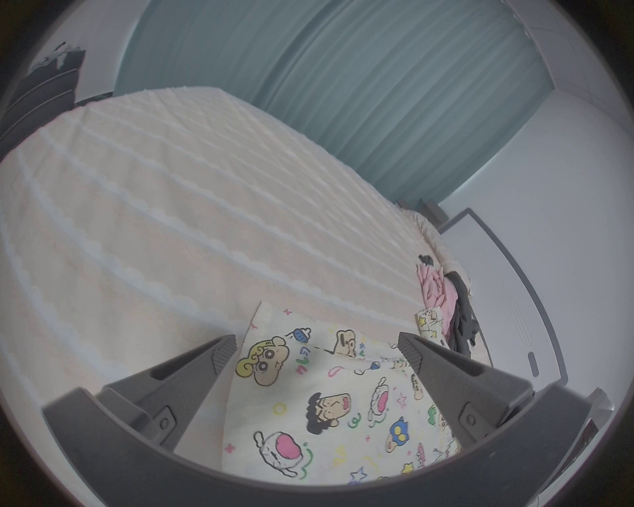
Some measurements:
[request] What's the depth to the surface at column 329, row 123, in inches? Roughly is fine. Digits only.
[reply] 40
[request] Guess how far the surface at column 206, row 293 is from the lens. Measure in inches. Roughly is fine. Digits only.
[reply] 6
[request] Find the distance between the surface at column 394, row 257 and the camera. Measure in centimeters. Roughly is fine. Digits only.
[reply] 51
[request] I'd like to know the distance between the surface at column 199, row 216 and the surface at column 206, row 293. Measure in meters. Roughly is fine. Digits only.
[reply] 0.11
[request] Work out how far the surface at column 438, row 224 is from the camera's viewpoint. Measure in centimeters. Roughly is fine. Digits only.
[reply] 135
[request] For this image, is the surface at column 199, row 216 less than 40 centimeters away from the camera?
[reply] yes
